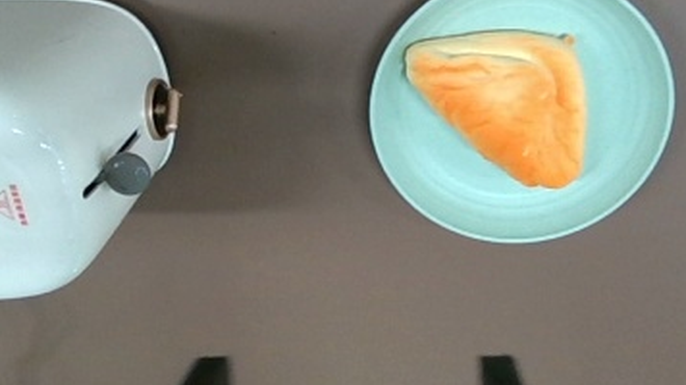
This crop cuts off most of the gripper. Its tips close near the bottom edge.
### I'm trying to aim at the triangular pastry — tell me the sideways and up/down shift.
Roughly 7.4 centimetres to the right and 2.3 centimetres up.

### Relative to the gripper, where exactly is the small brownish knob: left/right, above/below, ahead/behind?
14.8 centimetres to the left, 1.6 centimetres up and 33.0 centimetres forward to reach the small brownish knob.

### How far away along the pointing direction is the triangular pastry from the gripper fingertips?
Estimated 31.7 centimetres.

